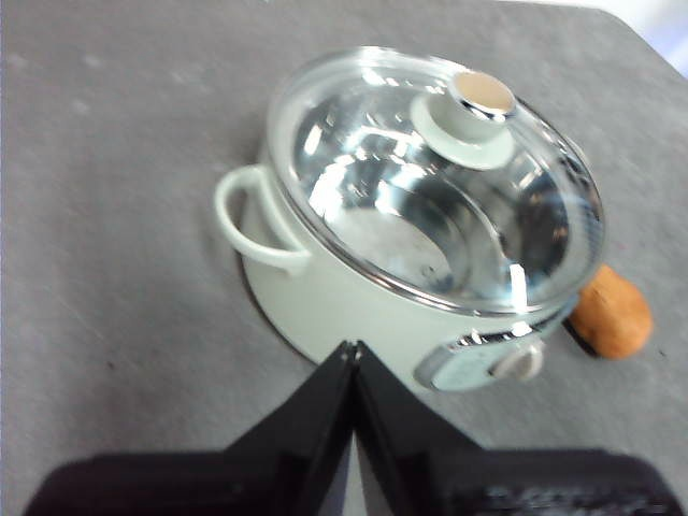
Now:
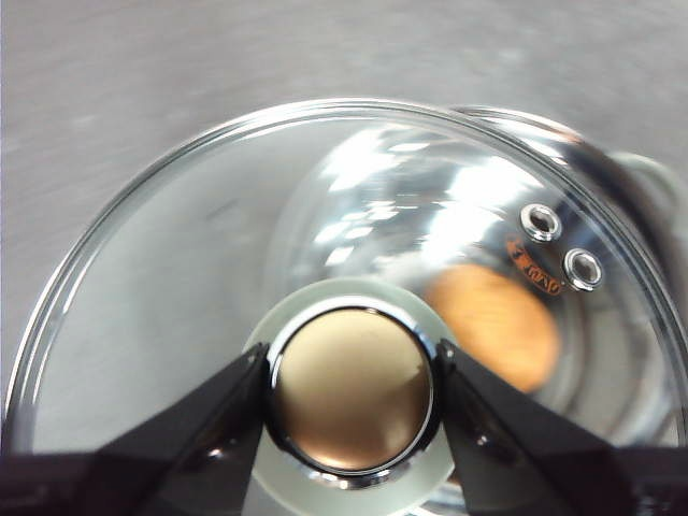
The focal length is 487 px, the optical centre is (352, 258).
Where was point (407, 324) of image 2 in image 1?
moved
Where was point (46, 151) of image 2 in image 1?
[46, 62]
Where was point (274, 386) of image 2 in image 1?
moved
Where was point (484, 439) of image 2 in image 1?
on the gripper
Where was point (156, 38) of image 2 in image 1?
[167, 16]
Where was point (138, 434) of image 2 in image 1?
on the gripper
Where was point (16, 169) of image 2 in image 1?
[13, 68]
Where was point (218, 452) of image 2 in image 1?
on the gripper
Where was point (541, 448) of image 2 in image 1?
on the gripper
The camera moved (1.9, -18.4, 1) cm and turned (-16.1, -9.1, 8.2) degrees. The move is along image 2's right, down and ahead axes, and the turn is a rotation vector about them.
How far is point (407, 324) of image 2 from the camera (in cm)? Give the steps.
Match in image 1: it moved, so can't triangulate
Depth ≈ 11.3 cm
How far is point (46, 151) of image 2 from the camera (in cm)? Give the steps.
Match in image 1: (46, 62)
Lens distortion: small
Corrected for the turn = (46, 62) rotated by (16.1, 9.1, -8.2) degrees = (74, -46)
Disparity in y = -46 − 151 = -197 px
Pixels from centre = -46 − 258 = -304 px
Depth = (focal length × move down − pixels from centre × move ahead) ÷ disparity = (487 × (-18.4) − (-304) × 1) ÷ (-197) = (-8960.8 − (-304)) ÷ (-197) = -8656.8 ÷ (-197) = 43.9 cm
